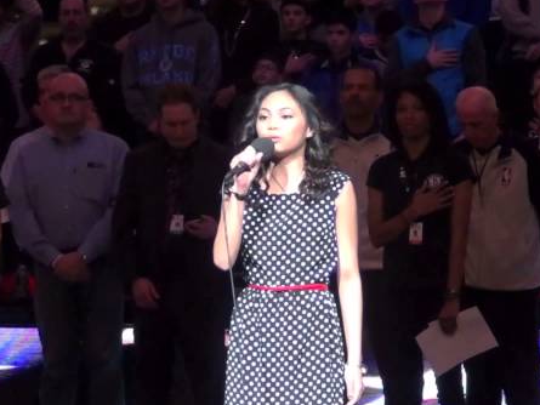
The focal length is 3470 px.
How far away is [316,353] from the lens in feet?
37.5

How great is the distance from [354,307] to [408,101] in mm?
2605

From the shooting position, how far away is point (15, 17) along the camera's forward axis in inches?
763

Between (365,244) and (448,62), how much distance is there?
2336 mm

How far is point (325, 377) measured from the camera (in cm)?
1145

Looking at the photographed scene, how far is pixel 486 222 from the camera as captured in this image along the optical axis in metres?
14.0

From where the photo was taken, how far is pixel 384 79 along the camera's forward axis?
670 inches

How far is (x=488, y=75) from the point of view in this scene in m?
18.0

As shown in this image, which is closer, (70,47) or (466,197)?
(466,197)

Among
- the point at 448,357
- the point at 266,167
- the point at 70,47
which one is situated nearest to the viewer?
the point at 266,167

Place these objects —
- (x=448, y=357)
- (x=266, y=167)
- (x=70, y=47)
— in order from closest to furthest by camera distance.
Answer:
1. (x=266, y=167)
2. (x=448, y=357)
3. (x=70, y=47)

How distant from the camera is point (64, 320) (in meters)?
14.4

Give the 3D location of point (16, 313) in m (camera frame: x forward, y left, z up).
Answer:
(15.89, 1.16, -0.51)

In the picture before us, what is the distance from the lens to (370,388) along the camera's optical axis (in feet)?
50.2

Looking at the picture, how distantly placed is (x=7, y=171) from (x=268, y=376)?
4.29 m

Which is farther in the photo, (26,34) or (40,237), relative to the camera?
(26,34)

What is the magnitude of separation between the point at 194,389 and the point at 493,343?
1.29 metres

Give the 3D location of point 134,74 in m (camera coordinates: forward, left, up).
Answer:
(17.40, 0.68, 0.64)

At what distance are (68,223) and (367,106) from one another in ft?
4.45

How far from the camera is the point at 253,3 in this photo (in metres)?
18.4

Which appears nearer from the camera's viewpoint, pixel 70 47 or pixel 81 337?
pixel 81 337

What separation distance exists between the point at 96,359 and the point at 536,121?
128 inches

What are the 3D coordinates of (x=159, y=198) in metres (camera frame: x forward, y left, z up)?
(14.19, 0.45, 0.02)
